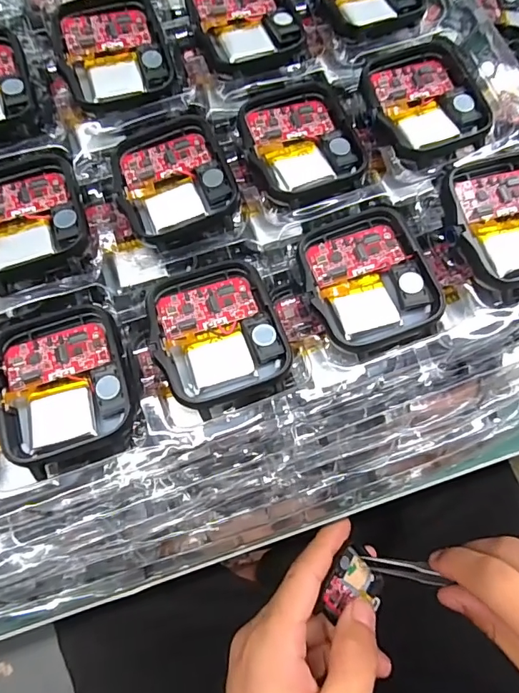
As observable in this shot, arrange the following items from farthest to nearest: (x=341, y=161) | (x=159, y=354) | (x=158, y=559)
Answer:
(x=158, y=559), (x=341, y=161), (x=159, y=354)

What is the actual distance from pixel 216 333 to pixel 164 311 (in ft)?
0.058

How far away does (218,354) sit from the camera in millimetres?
137

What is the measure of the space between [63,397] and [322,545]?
7.04 inches

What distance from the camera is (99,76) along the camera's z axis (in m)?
0.163

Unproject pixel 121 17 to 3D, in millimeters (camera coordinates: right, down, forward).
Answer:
(-51, -121, 166)

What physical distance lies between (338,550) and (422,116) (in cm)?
22.0

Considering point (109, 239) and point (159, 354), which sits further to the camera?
point (109, 239)

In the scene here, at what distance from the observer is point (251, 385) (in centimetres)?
13.5

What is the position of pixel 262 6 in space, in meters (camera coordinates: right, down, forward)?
(0.001, -0.130, 0.172)

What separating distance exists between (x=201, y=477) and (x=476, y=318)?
0.111 m

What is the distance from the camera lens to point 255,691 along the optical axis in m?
0.204

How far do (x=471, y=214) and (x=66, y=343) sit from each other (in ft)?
0.436

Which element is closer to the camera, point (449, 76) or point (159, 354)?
point (159, 354)

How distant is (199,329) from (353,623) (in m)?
0.184

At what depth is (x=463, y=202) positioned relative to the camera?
144 millimetres

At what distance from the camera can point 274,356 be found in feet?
0.445

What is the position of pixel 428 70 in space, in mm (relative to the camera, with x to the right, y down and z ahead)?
(62, -102, 166)

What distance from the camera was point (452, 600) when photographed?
237 mm

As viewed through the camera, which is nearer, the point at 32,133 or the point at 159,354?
the point at 159,354

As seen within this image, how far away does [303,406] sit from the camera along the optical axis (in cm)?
16.7

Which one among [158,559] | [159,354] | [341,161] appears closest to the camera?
[159,354]

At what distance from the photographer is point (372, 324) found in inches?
5.45
